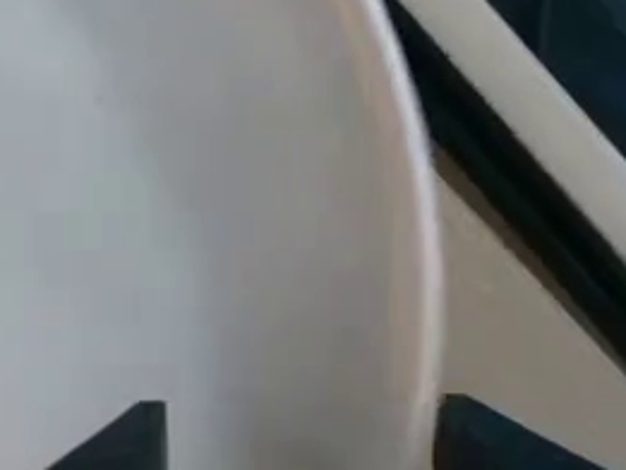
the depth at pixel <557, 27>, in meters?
0.645 meters
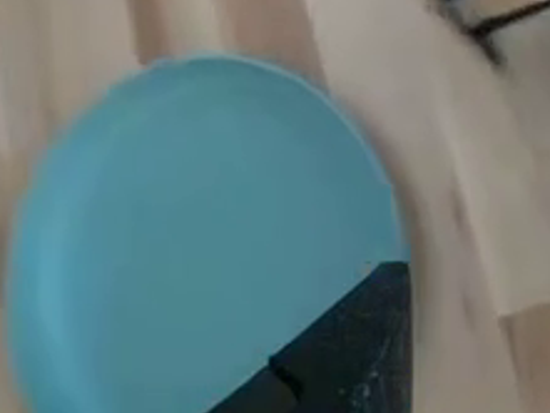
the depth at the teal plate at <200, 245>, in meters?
0.364 meters
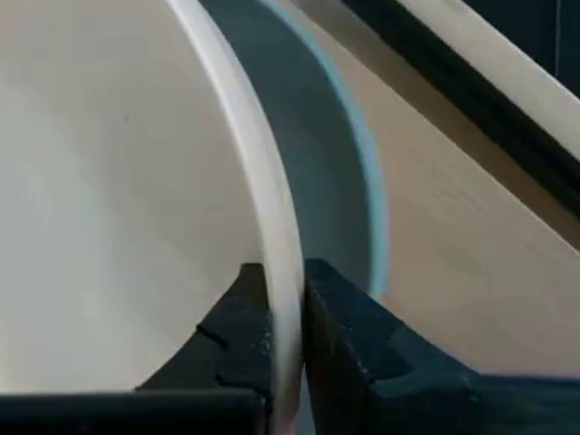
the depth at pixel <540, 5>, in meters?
0.619 meters
